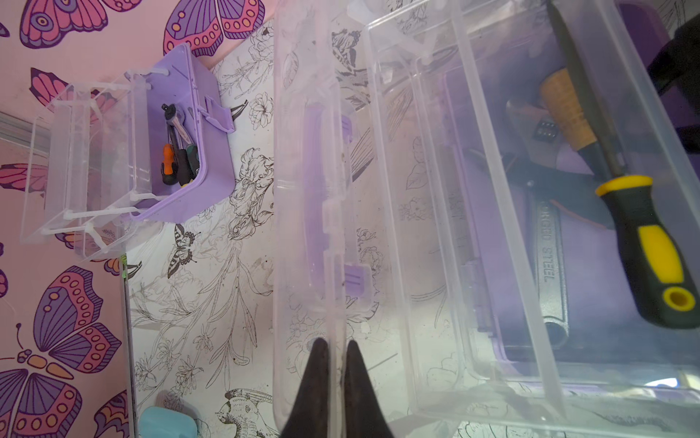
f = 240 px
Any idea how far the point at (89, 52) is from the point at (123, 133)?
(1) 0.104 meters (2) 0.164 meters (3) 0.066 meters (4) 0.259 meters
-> (2)
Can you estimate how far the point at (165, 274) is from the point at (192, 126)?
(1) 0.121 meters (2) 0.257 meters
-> (2)
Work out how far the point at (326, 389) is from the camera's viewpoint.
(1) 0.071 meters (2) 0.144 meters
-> (1)
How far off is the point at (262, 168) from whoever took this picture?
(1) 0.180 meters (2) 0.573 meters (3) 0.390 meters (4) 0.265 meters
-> (3)
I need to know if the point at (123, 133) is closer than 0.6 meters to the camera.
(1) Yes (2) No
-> (1)
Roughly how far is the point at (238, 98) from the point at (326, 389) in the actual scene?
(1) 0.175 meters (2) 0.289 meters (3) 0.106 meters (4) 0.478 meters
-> (4)
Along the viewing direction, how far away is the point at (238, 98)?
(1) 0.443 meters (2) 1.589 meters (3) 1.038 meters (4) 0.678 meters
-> (1)
